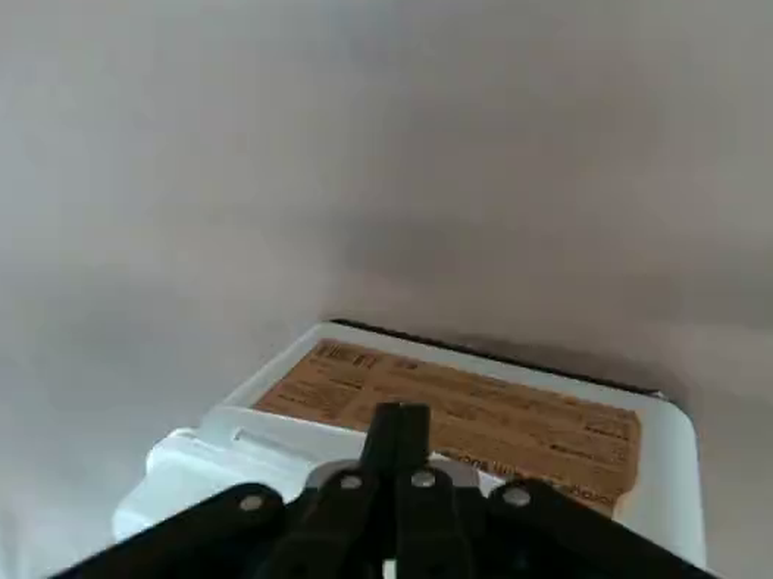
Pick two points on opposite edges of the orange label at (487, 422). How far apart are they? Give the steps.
Actual size: about 15.4 cm
Edges: (296, 365), (636, 468)
Size in pixels = sqrt((636 - 296)^2 + (468 - 365)^2) = 355 px
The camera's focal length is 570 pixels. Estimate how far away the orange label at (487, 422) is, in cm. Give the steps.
Depth = focal length * actual size / size in pixels = 570 * 15.4 / 355 = 24.7 cm
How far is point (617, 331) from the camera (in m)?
0.256
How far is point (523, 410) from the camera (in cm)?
24.2
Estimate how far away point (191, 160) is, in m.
0.311
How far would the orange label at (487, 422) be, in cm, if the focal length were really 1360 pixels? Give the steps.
Depth = focal length * actual size / size in pixels = 1360 * 15.4 / 355 = 59.0 cm
